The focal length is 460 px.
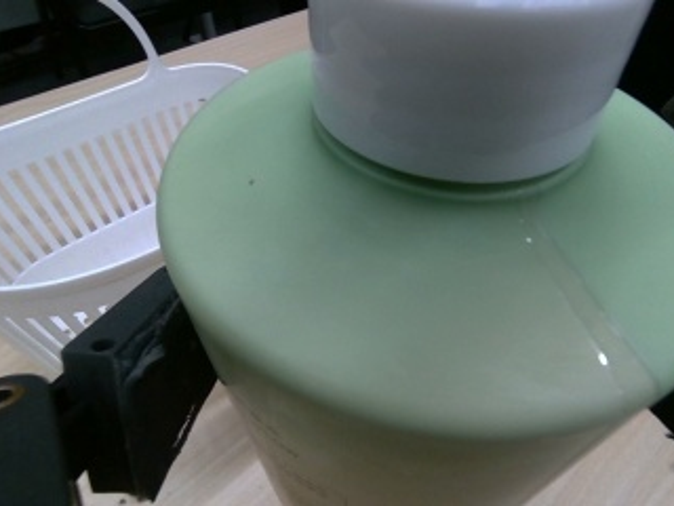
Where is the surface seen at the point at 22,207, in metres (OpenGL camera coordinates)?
(-0.152, 0.022, -0.234)

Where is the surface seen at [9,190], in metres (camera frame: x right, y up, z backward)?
(-0.153, 0.029, -0.226)

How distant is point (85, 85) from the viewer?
441 millimetres

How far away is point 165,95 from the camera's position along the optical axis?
24.9 cm

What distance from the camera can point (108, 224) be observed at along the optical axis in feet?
0.898

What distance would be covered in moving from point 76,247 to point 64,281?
0.120 meters

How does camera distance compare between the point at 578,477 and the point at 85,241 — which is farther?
the point at 85,241

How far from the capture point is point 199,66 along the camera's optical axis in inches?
9.72

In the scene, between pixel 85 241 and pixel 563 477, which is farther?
pixel 85 241

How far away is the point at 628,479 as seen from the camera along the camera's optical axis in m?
0.204

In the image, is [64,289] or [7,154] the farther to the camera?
[7,154]

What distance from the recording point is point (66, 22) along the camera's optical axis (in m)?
1.046

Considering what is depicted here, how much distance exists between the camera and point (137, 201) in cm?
27.4

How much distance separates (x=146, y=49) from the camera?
9.12 inches

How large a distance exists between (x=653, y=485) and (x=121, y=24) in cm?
123.9

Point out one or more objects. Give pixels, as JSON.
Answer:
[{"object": "green pump bottle", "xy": [443, 283]}]

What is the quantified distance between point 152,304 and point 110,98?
197 millimetres
